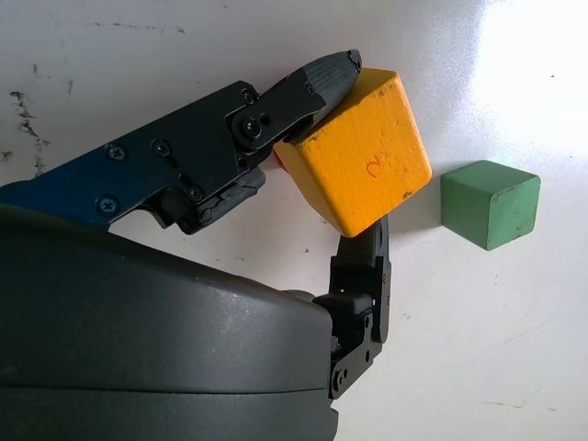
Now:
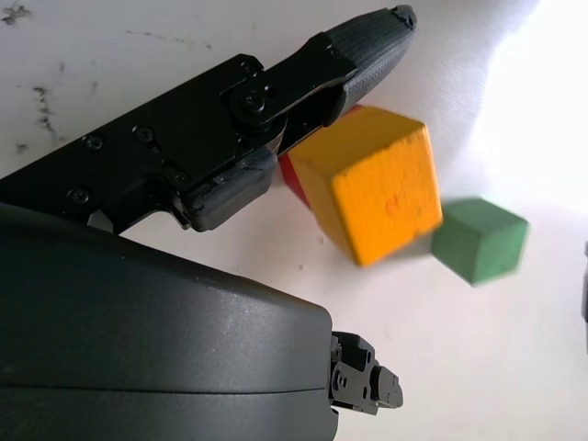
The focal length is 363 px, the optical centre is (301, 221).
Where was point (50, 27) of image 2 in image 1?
[16, 28]
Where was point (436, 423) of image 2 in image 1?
[469, 400]
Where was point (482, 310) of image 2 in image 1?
[504, 279]
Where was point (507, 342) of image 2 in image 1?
[534, 310]
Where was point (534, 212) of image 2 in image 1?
[546, 169]
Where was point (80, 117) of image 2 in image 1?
[60, 118]
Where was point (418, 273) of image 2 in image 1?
[430, 246]
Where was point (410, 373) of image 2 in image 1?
[435, 351]
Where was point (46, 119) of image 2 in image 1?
[27, 124]
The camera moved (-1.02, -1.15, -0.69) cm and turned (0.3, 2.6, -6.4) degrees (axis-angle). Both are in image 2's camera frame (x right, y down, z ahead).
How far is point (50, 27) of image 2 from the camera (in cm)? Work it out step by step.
In image 1: (16, 28)
Lens distortion: small
Without the rotation = (16, 28) rotated by (-0.3, -2.6, 6.4) degrees = (14, -9)
Shift in x = 14 - 50 = -36 px
Pixels from centre = 14 - 301 = -287 px
Depth = (focal length * move right - pixels from centre * move ahead) / shift = (363 * (-1.02) - (-287) * (-0.69)) / (-36) = (-370.26 - 198.03) / (-36) = -568.29 / (-36) = 15.8 cm
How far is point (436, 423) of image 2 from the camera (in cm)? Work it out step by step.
In image 1: (469, 400)
Lens distortion: small
Without the rotation = (469, 400) rotated by (-0.3, -2.6, 6.4) degrees = (429, 415)
Shift in y = 415 - 423 = -8 px, too small to triangulate
Depth ~ 41.5 cm
